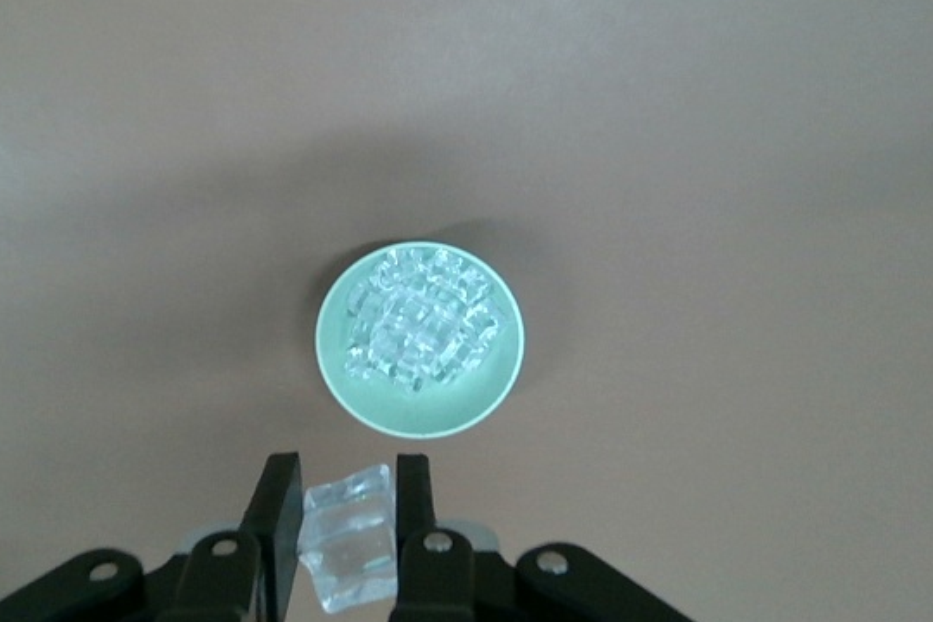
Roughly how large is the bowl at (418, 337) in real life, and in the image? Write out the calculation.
Actual size ≈ 13.5 cm
Opposite edges: (315, 340), (524, 340)
Size in pixels = 524 - 315 = 209 px
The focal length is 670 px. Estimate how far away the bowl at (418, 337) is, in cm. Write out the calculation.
Distance from the camera = focal length · actual size / size in pixels = 670 · 13.5 / 209 = 43.3 cm
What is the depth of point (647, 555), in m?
0.518
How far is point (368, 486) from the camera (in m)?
0.175
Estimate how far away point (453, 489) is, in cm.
51.1
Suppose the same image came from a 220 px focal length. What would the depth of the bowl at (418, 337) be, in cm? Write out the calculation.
Distance from the camera = focal length · actual size / size in pixels = 220 · 13.5 / 209 = 14.2 cm
